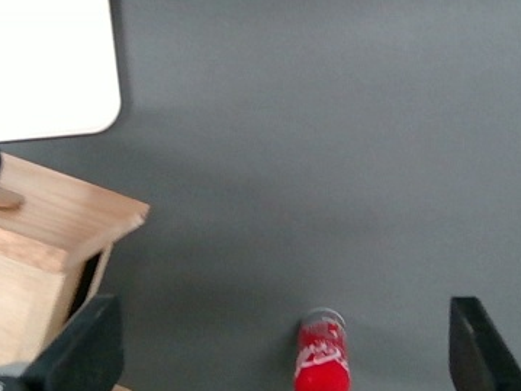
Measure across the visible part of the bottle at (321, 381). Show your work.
Real size ≈ 4.8 cm
Endpoints: (295, 381), (349, 381)
Size in pixels = 349 − 295 = 54 px
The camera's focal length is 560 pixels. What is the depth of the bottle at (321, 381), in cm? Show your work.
Depth = focal length × real size ÷ size in pixels = 560 × 4.8 ÷ 54 = 49.8 cm
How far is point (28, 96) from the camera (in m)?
0.607
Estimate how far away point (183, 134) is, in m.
0.610
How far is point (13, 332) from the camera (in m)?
0.415
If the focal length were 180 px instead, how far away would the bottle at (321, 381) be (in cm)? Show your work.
Depth = focal length × real size ÷ size in pixels = 180 × 4.8 ÷ 54 = 16.0 cm
